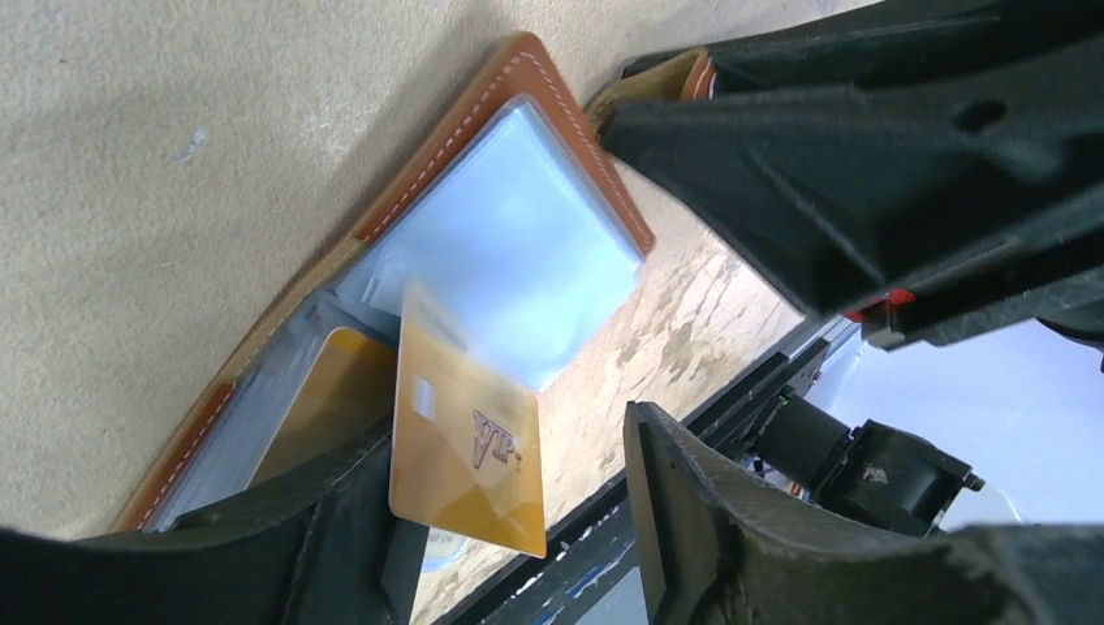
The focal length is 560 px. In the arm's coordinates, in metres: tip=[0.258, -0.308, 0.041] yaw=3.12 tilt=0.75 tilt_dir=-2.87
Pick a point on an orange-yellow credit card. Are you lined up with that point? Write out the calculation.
Orange-yellow credit card: at (465, 458)
Where the gripper would land if it went straight down: (488, 373)
Offset right in the image ≈ -0.023 m
Offset up in the image ≈ 0.001 m
Image right, in the arm's axes = (cos(yaw), sin(yaw)) = (cos(3.12), sin(3.12)) = (-1.000, 0.022)
Image up, in the arm's axes = (-sin(yaw), cos(yaw)) = (-0.022, -1.000)
Move = offset right × image right + offset up × image up = -0.023 × (-1.000, 0.022) + 0.001 × (-0.022, -1.000) = (0.023, -0.002) m
New position = tip + move = (0.258, -0.308) + (0.023, -0.002) = (0.281, -0.310) m
Length of the move = √(0.023² + (-0.002)²) = 0.023 m
Lined up (within 0.02 m)? 0.023 ≥ 0.02, so no
